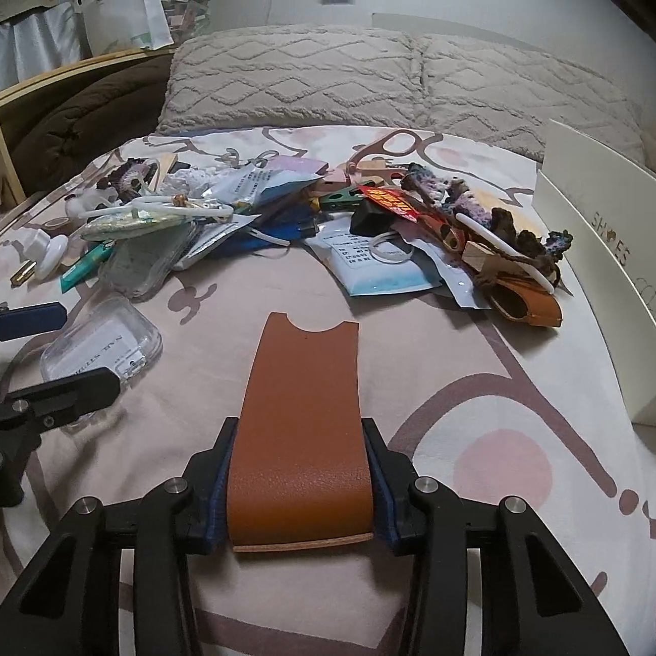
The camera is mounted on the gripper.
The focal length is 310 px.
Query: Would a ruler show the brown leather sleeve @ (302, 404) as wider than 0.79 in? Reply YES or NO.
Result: YES
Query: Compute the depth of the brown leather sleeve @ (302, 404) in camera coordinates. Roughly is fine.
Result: 0.11 m
